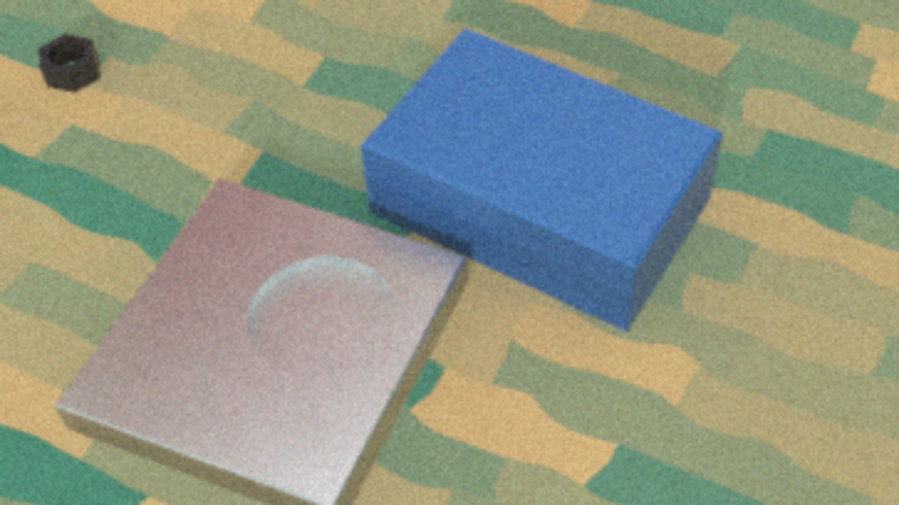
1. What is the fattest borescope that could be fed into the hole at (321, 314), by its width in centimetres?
3 cm.
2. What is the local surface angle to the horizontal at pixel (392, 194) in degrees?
90°.
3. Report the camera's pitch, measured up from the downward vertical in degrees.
37°.
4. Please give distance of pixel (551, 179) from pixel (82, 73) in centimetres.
13 cm.
